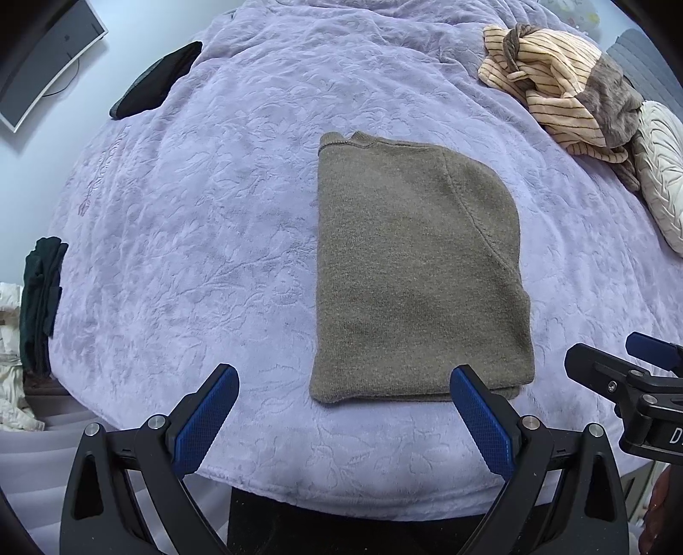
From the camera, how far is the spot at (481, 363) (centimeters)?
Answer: about 20.4 centimeters
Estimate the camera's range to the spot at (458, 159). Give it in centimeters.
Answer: about 25.0 centimeters
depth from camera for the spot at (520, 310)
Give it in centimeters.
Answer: about 19.1 centimeters
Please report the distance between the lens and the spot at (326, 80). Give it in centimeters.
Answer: about 34.7 centimeters
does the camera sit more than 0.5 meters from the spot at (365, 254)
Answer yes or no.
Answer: no
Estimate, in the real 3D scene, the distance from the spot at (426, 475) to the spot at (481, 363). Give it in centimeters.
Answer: about 11.8 centimeters
